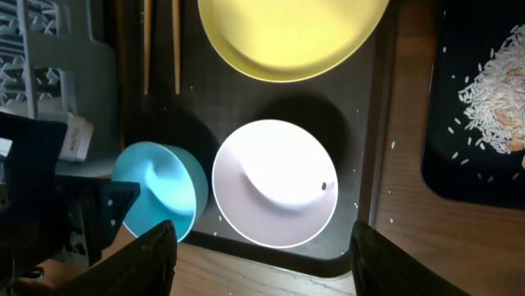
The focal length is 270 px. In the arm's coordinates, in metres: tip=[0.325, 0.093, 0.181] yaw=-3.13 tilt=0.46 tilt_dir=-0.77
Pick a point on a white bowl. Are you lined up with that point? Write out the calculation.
White bowl: pixel (274, 178)
Going straight down, the gripper lands at: (321, 163)
Offset right in the picture: about -0.050 m
Offset up in the picture: about -0.020 m
Picture right, in the arm's axes = (cos(yaw), sin(yaw)) = (cos(-3.13), sin(-3.13)) = (-1.000, -0.012)
Picture up, in the arm's axes = (-sin(yaw), cos(yaw)) = (0.012, -1.000)
Move = offset right * picture right + offset up * picture up = -0.050 * (-1.000, -0.012) + (-0.020) * (0.012, -1.000) = (0.050, 0.021) m
Goal = tip + move = (0.325, 0.093) + (0.050, 0.021) = (0.375, 0.114) m
Distance to move = sqrt(0.050^2 + 0.021^2) = 0.054 m
Lined up (within 0.02 m)? 0.054 >= 0.02, so no
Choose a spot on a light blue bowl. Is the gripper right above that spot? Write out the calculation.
Light blue bowl: pixel (159, 165)
Going straight down, the gripper lands at: (321, 163)
Offset right in the picture: about -0.202 m
Offset up in the picture: about -0.017 m
Picture right, in the arm's axes = (cos(yaw), sin(yaw)) = (cos(-3.13), sin(-3.13)) = (-1.000, -0.012)
Picture up, in the arm's axes = (-sin(yaw), cos(yaw)) = (0.012, -1.000)
Move = offset right * picture right + offset up * picture up = -0.202 * (-1.000, -0.012) + (-0.017) * (0.012, -1.000) = (0.202, 0.019) m
Goal = tip + move = (0.325, 0.093) + (0.202, 0.019) = (0.527, 0.112) m
Distance to move = sqrt(0.202^2 + 0.019^2) = 0.203 m
Lined up (within 0.02 m)? 0.203 >= 0.02, so no
